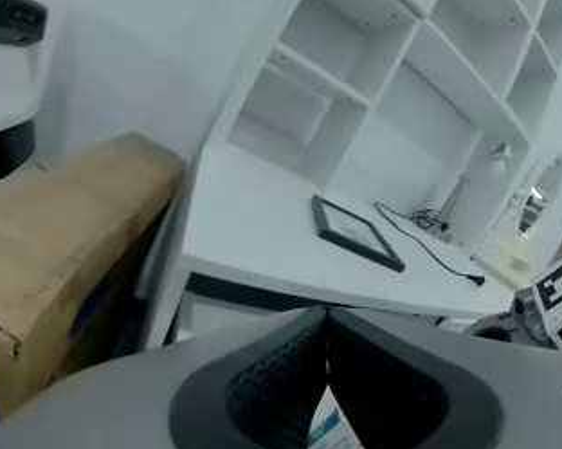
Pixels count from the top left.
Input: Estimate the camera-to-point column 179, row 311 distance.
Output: 12.7 in.
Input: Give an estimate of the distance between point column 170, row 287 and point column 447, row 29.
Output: 42.7 in.
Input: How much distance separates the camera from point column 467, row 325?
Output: 15.9 in.
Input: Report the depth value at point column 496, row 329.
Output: 9.7 in.
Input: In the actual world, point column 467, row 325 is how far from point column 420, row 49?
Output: 28.1 in.
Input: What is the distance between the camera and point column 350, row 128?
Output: 23.4 in.
